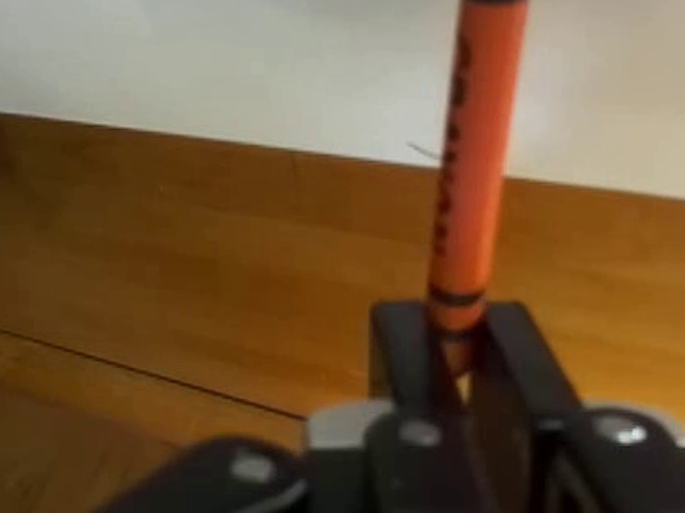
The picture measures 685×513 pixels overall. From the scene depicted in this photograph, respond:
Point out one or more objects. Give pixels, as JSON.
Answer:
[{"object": "red-orange crayon", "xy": [481, 87]}]

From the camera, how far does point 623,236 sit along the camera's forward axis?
0.690 ft

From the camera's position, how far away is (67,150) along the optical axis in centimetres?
27.9

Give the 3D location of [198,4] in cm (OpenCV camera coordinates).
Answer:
(-2.4, -4.2, 19.4)

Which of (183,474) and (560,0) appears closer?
(183,474)

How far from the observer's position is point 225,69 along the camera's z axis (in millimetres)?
211

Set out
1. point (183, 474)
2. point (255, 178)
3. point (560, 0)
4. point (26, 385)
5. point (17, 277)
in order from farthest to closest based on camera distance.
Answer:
point (26, 385) > point (17, 277) > point (255, 178) > point (560, 0) > point (183, 474)

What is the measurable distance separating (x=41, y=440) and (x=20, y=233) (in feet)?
0.67

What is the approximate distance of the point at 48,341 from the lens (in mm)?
489

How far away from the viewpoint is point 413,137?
0.21 meters

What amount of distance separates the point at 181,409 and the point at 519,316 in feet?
1.09

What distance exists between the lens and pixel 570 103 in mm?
180

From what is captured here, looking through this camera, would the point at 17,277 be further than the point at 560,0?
Yes

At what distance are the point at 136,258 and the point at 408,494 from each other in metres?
0.23

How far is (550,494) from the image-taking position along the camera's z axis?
0.14 m

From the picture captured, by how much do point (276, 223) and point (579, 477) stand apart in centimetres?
15.3

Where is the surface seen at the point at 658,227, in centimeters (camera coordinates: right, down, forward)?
(5.2, -0.5, 20.3)

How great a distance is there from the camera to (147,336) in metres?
0.42
